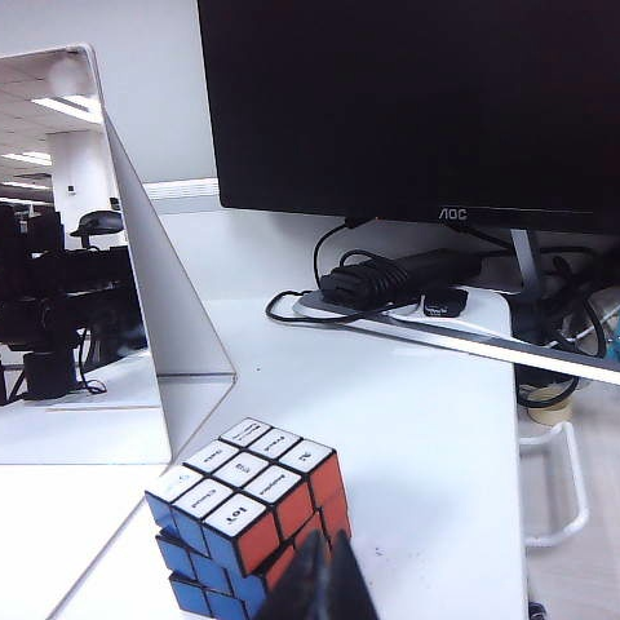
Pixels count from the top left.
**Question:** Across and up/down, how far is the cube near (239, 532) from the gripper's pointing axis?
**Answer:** The in-plane displacement from the gripper axis to the cube near (239, 532) amounts to 4.4 cm to the left and 9.6 cm down.

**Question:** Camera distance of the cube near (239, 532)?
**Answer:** About 21.0 cm from the camera.

